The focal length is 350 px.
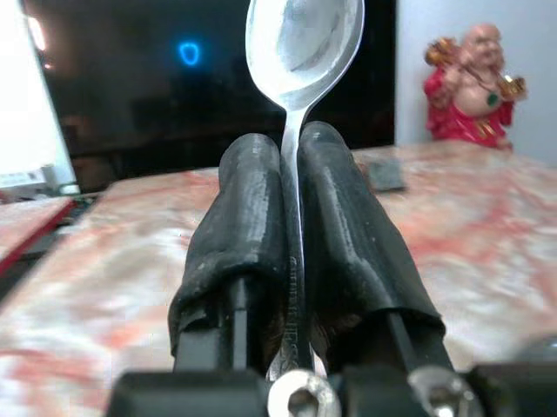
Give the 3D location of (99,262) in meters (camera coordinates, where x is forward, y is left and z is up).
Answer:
(0.490, 0.249, -0.082)

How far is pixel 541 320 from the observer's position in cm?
30.5

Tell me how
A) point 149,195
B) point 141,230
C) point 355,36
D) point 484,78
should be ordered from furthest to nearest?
point 484,78 > point 149,195 > point 141,230 > point 355,36

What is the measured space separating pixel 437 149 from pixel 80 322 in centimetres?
113.5

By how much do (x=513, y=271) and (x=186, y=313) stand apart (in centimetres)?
41.3

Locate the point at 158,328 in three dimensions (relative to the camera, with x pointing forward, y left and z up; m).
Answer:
(0.340, 0.116, -0.121)

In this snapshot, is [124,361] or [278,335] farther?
[124,361]

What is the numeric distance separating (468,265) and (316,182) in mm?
393

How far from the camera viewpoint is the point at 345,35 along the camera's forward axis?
0.354 feet

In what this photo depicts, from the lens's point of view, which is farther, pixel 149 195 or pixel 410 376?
pixel 149 195

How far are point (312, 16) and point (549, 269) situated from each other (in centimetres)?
40.9

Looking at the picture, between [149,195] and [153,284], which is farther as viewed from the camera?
[149,195]

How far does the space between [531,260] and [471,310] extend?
0.452ft

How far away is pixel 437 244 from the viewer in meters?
0.449

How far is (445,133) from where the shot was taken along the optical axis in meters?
1.318

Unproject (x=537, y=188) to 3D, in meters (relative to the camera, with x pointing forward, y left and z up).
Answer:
(0.632, -0.467, 0.027)

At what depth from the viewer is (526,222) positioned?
1.608 ft

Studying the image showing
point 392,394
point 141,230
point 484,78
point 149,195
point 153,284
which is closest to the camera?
point 392,394

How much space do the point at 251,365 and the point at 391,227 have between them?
0.041 m

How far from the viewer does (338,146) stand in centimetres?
8.7

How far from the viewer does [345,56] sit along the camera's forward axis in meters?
0.109

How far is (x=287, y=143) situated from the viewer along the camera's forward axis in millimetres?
96

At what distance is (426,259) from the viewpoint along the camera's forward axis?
415 mm
